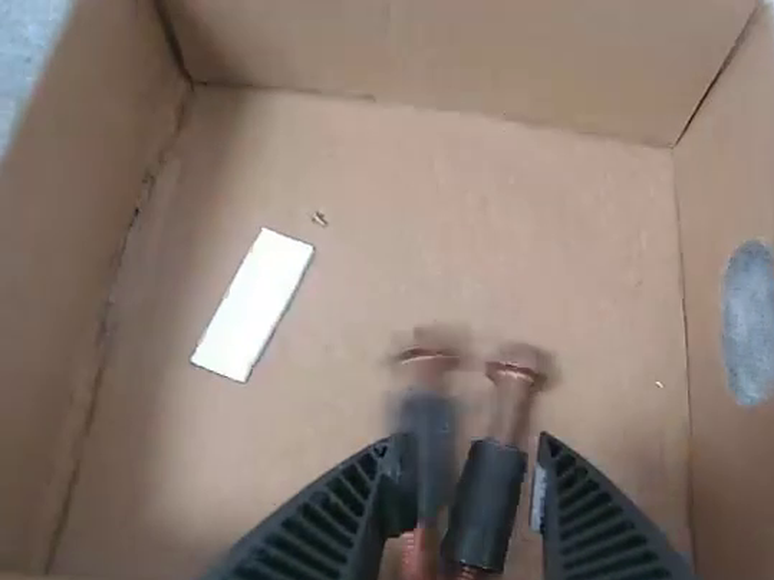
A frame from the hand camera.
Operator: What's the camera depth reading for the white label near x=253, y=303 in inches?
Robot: 8.2 in.
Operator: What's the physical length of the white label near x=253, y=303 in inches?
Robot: 2.0 in.
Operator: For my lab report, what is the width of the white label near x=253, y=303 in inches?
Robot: 0.8 in.
